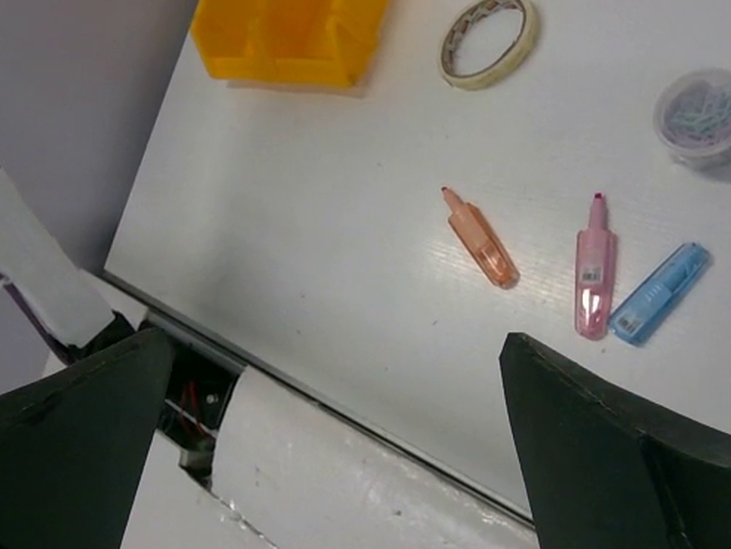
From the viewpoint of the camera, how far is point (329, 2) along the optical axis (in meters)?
0.687

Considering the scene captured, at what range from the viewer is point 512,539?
0.449 metres

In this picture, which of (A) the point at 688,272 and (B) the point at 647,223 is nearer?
(A) the point at 688,272

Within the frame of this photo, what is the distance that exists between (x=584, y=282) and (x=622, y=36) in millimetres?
211

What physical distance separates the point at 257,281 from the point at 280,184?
11.5 centimetres

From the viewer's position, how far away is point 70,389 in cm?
10.0

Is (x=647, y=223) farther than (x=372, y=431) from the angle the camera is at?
No

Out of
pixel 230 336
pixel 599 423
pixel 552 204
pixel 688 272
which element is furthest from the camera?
pixel 230 336

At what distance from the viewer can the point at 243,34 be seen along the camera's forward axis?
2.485 ft

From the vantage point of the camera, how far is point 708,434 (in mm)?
83

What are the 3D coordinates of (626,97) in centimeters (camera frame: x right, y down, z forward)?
(21.0, -14.3, 46.8)

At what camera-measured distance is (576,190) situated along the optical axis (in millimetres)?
477

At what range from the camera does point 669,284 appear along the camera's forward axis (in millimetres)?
414

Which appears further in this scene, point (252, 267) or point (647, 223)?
point (252, 267)

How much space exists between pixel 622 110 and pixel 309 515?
45.8cm

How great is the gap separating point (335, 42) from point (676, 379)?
43.1cm

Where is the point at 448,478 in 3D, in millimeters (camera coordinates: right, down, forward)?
(70, 173, 495)

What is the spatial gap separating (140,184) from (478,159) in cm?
53.6

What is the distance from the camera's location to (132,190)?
855mm

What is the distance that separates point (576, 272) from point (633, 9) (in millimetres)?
225

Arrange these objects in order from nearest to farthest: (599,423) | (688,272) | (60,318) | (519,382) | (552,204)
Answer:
(599,423) → (519,382) → (688,272) → (552,204) → (60,318)

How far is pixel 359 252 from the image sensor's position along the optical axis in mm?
591

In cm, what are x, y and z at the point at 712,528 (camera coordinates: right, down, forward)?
(3.7, 2.7, 6.3)
